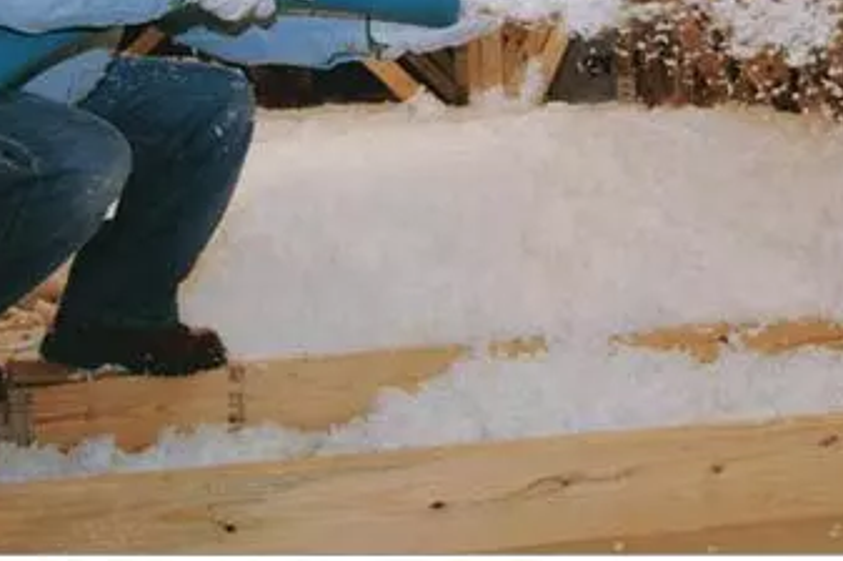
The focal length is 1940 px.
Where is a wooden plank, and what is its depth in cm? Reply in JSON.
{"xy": [321, 379], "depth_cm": 303.8}
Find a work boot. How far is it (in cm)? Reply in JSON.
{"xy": [136, 349], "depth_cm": 301.8}
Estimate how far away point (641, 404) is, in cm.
303.3
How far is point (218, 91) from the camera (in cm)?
305.2
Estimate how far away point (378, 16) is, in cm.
309.1
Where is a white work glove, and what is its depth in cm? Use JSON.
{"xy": [426, 36], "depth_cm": 317.7}
